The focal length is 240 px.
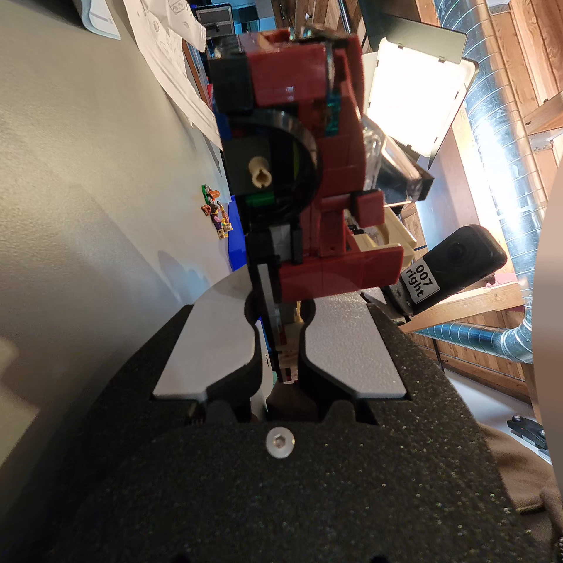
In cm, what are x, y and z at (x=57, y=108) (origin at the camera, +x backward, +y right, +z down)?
(-9.2, -8.7, -6.7)

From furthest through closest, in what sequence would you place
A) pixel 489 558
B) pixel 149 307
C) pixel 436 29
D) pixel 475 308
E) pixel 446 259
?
pixel 475 308, pixel 436 29, pixel 446 259, pixel 149 307, pixel 489 558

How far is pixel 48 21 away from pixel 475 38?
2.636 metres

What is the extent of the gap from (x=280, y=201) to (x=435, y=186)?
2.951 meters

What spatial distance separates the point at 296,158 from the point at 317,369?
0.204 feet

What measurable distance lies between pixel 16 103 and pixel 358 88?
0.107 meters

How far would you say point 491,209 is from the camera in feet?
6.624

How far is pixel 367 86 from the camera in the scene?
706 millimetres

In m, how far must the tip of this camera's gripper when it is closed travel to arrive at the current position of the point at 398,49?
0.793

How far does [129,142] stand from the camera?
146 millimetres

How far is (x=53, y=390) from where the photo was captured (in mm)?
65

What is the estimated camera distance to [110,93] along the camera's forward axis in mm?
138

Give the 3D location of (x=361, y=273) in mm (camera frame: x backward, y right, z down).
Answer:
(-89, 30, -3)

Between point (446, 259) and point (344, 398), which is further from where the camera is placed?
point (446, 259)

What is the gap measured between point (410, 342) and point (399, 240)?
4.8cm

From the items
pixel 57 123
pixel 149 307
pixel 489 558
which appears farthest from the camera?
pixel 149 307

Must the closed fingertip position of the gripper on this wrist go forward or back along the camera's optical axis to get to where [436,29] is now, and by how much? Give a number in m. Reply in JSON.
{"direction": "forward", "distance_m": 0.345}

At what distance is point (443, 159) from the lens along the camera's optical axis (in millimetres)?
2368

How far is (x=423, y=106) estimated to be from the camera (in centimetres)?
61.6

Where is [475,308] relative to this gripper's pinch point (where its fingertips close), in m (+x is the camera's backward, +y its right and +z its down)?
(-1.755, 1.560, 0.223)

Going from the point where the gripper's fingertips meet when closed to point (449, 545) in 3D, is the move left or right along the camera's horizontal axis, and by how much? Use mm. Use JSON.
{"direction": "right", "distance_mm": 28}

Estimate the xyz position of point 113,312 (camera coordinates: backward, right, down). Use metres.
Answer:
(-0.096, -0.068, 0.013)

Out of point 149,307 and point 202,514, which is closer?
point 202,514

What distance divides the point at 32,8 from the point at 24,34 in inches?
0.75

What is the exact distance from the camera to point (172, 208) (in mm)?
194

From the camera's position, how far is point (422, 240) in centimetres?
384.0

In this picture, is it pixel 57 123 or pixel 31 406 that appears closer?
pixel 31 406
